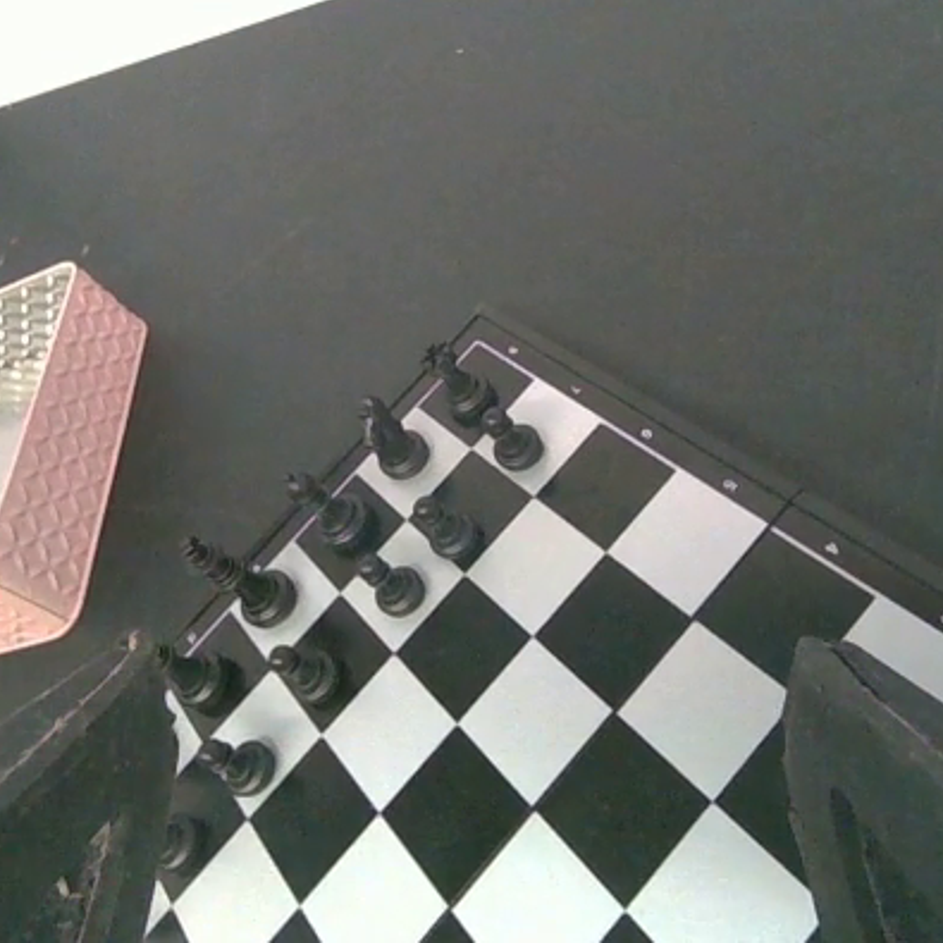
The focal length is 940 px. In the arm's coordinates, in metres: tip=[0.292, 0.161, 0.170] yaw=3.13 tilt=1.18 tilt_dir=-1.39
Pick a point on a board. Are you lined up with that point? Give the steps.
Board: at (543, 762)
Going straight down, the gripper lands at: (768, 920)
Error right in the image ≈ -0.049 m
Error up in the image ≈ 0.038 m
Image right, in the arm's axes = (cos(yaw), sin(yaw)) = (cos(3.13), sin(3.13)) = (-1.000, 0.012)
Image up, in the arm's axes = (-sin(yaw), cos(yaw)) = (-0.012, -1.000)
Move = error right × image right + error up × image up = -0.049 × (-1.000, 0.012) + 0.038 × (-0.012, -1.000) = (0.049, -0.039) m
New position = tip + move = (0.292, 0.161) + (0.049, -0.039) = (0.341, 0.122) m
Distance to move = √(0.049² + (-0.039)²) = 0.063 m
Lined up (within 0.02 m)? 0.063 ≥ 0.02, so no
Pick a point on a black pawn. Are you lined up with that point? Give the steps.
Black pawn: at (516, 442)
Going straight down, the gripper lands at: (768, 920)
Error right in the image ≈ -0.051 m
Error up in the image ≈ 0.134 m
Image right, in the arm's axes = (cos(yaw), sin(yaw)) = (cos(3.13), sin(3.13)) = (-1.000, 0.012)
Image up, in the arm's axes = (-sin(yaw), cos(yaw)) = (-0.012, -1.000)
Move = error right × image right + error up × image up = -0.051 × (-1.000, 0.012) + 0.134 × (-0.012, -1.000) = (0.049, -0.135) m
New position = tip + move = (0.292, 0.161) + (0.049, -0.135) = (0.341, 0.026) m
Distance to move = √(0.049² + (-0.135)²) = 0.144 m
Lined up (within 0.02 m)? 0.144 ≥ 0.02, so no
